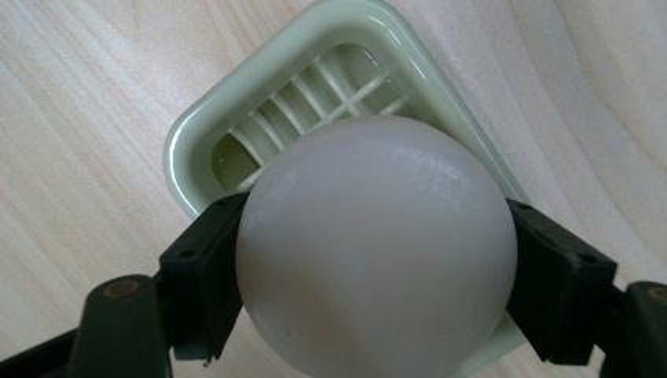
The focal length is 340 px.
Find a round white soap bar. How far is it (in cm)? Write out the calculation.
Pixel: (376, 248)
Opposite edges: (238, 247), (515, 247)
Size in the image = 515 − 238 = 277 px
Real size ≈ 6.3 cm
Distance from the camera = focal length × real size ÷ size in the image = 340 × 6.3 ÷ 277 = 7.7 cm
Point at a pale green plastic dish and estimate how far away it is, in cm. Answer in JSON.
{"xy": [346, 66], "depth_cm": 11.0}
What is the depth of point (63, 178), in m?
0.137
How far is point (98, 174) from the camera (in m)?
0.136
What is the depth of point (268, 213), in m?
0.075
